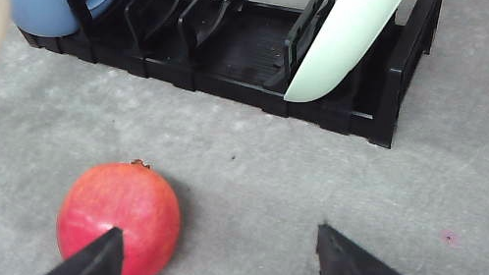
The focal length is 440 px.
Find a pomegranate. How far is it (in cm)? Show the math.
Location: (126, 196)
Edge pixels: (69, 192), (175, 246)
Apparent size = sqrt((175 - 69)**2 + (246 - 192)**2) = 119 px
Real size ~ 7.5 cm
Distance from the camera = focal length * real size / apparent size = 440 * 7.5 / 119 = 27.7 cm
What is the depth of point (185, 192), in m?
0.343
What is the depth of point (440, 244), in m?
0.280
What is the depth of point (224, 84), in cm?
38.3
